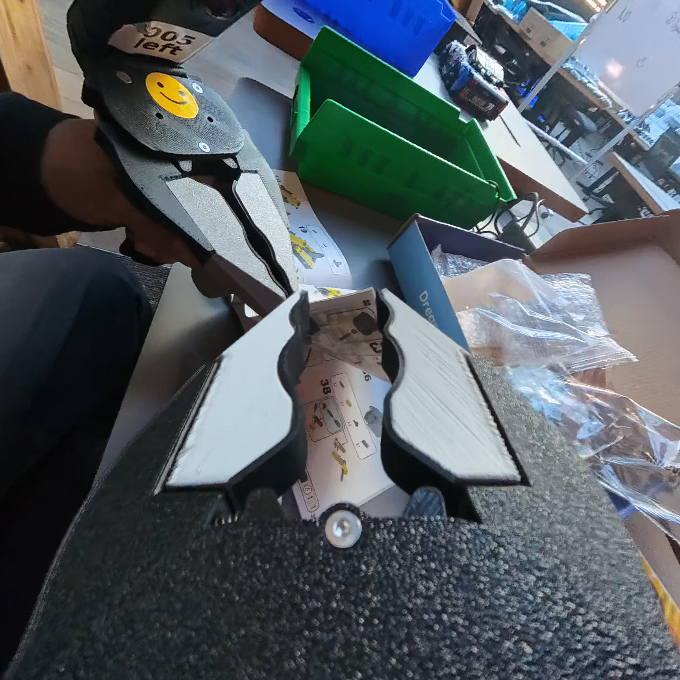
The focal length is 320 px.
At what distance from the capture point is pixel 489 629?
0.141 ft

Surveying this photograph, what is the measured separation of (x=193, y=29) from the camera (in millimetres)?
142

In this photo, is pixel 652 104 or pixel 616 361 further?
pixel 652 104

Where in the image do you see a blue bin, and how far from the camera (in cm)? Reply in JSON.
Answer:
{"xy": [360, 1], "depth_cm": 48.7}

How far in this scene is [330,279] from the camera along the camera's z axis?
31.6cm

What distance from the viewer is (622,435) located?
30.8cm

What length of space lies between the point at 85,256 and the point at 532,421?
46.9 centimetres

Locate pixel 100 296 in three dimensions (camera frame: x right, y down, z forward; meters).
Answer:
(-0.271, -0.052, 0.363)

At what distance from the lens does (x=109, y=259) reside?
39.6 cm

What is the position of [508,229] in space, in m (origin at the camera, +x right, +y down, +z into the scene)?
(0.274, -0.182, 0.502)

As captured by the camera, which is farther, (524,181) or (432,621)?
(524,181)

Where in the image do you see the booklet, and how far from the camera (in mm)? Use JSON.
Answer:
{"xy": [344, 410], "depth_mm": 268}

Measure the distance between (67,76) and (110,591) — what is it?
1.880 metres

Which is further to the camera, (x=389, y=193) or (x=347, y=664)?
(x=389, y=193)

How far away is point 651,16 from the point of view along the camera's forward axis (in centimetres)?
184.4

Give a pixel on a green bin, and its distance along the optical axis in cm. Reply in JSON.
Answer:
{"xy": [389, 160], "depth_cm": 36.4}

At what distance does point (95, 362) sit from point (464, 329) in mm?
415

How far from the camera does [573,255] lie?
0.471 metres

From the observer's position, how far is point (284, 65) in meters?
1.069

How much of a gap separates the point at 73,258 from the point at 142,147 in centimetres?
29.7
